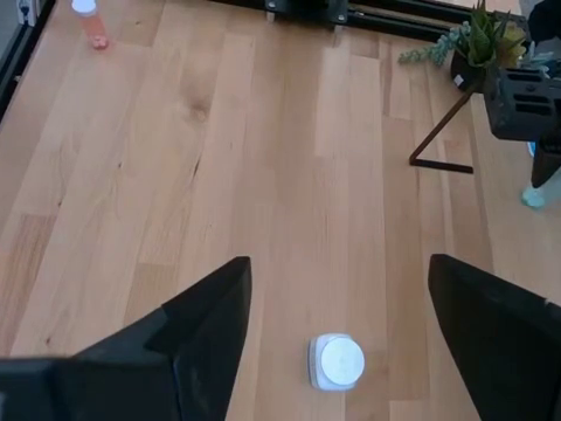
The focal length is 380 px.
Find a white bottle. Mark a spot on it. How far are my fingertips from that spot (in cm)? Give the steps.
Where the fingertips would meet: pixel (345, 269), depth ≈ 10.9 cm
White bottle: pixel (338, 359), depth ≈ 32.4 cm
Ahead = object depth − fingertip depth = 32.4 − 10.9 = 21.5 cm
Right of the fingertips ≈ 1.5 cm
Down from the fingertips ≈ 11.4 cm
Distance = √(ahead² + right² + down²) = √(21.5² + 1.5² + 11.4²) = 24.4 cm
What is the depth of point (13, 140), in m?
0.44
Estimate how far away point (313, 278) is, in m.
0.44
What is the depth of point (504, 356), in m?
0.08
